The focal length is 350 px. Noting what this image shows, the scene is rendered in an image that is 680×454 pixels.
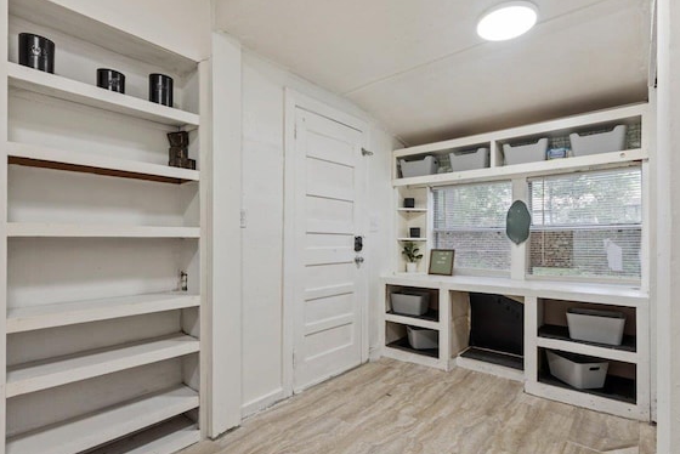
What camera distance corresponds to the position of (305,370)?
2720 mm

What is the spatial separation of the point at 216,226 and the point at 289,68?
4.39ft

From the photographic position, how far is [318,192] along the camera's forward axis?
2888mm

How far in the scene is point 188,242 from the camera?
7.41ft

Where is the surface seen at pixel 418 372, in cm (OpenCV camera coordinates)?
(71, 130, 307)

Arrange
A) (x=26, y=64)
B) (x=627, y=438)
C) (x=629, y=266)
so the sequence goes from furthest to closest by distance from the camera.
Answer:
1. (x=629, y=266)
2. (x=627, y=438)
3. (x=26, y=64)

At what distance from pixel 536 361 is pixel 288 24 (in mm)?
2929

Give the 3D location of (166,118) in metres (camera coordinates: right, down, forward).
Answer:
(-0.98, -0.62, 2.06)

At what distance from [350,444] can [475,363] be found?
1592mm

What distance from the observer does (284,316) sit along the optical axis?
2564 millimetres

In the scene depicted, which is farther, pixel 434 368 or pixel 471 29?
pixel 434 368

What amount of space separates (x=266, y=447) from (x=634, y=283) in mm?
2926

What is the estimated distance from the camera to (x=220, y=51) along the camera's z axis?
2.20 meters

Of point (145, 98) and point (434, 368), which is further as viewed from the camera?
point (434, 368)

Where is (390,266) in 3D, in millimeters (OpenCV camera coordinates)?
(540, 421, 3667)

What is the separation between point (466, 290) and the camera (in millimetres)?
2991

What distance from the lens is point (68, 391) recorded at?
1864 millimetres

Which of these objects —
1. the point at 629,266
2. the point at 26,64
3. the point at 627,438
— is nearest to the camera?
the point at 26,64

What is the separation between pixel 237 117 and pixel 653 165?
285cm

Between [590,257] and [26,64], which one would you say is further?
[590,257]

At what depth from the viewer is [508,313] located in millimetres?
3250

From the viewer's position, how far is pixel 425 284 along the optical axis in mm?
3229

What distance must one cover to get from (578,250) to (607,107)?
3.98ft
